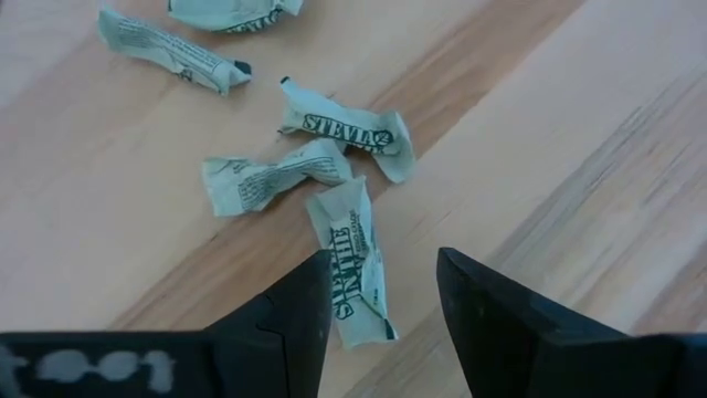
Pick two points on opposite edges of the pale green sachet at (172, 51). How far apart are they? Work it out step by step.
Real span: about 1.2 cm
Edges: (166, 67), (178, 37)
Span in pixels = sqrt((178 - 166)^2 + (67 - 37)^2) = 32 px
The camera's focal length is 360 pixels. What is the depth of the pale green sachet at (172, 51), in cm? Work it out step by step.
Depth = focal length * real span / span in pixels = 360 * 1.2 / 32 = 13.5 cm
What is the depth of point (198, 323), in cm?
13.4
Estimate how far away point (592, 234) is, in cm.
13.3
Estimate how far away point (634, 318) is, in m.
0.130
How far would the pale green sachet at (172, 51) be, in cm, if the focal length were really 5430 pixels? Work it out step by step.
Depth = focal length * real span / span in pixels = 5430 * 1.2 / 32 = 203.6 cm
